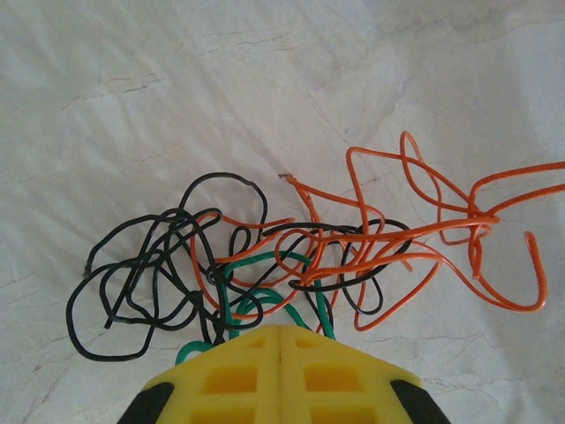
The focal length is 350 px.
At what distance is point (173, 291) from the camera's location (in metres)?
0.14

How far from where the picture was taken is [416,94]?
202 millimetres

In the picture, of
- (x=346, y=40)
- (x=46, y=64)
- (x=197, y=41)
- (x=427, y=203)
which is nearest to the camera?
(x=46, y=64)

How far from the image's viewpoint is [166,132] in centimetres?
14.2

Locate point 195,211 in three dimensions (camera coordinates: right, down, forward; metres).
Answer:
(-0.035, -0.001, 0.148)

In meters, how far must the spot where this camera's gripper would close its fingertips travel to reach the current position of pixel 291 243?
0.08

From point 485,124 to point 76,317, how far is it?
25.9cm

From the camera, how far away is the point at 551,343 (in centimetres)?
27.5

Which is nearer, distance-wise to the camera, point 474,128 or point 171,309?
point 171,309

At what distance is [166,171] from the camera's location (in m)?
0.14

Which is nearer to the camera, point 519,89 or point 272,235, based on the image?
point 272,235

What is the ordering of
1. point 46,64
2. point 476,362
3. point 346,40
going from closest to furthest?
point 46,64
point 346,40
point 476,362

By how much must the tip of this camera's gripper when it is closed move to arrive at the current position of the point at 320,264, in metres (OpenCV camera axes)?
(0.021, -0.009, 0.083)

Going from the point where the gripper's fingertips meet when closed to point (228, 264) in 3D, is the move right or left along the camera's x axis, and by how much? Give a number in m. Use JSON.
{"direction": "left", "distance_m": 0.022}

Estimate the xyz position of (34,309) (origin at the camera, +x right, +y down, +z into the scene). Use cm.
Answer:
(-8.7, 3.5, 12.3)

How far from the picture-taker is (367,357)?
0.237ft

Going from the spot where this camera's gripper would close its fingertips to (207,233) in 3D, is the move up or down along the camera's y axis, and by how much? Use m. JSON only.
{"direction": "up", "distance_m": 0.026}

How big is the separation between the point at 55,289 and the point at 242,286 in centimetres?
7.3

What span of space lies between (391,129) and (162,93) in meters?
0.12

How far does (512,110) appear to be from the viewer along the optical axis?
24.5 cm

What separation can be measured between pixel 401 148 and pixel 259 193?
9.2 centimetres

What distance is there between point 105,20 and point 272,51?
0.07 meters

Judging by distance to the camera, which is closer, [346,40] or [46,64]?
[46,64]

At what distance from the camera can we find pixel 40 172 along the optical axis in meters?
0.12

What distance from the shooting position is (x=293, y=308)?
169mm

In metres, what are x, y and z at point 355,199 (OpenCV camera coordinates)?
(0.042, -0.007, 0.185)

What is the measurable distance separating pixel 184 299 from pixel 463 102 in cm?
20.6
